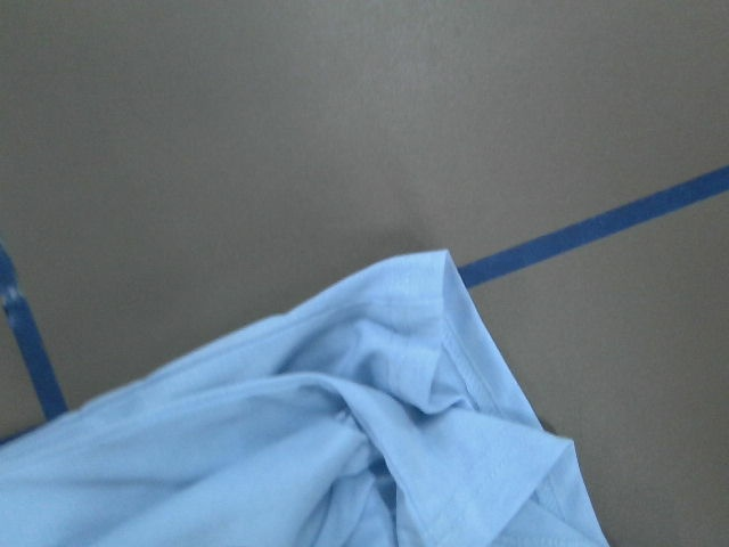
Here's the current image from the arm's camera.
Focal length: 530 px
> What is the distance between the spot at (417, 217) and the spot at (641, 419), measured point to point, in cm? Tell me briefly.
Straight line: 12.3 cm.
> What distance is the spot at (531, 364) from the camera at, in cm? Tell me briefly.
Roughly 21.4 cm from the viewpoint.
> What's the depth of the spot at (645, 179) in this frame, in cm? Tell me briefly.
It's roughly 21.8 cm from the lens.
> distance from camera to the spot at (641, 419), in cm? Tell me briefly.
It's roughly 21.4 cm from the lens.
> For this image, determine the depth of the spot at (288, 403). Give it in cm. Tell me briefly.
The depth is 21.0 cm.
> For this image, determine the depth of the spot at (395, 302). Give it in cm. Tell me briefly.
The spot at (395, 302) sits about 20.7 cm away.
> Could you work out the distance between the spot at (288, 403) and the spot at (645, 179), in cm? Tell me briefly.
It comes to 17.2 cm.
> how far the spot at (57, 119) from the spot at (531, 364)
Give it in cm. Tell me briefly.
Close to 21.9 cm.
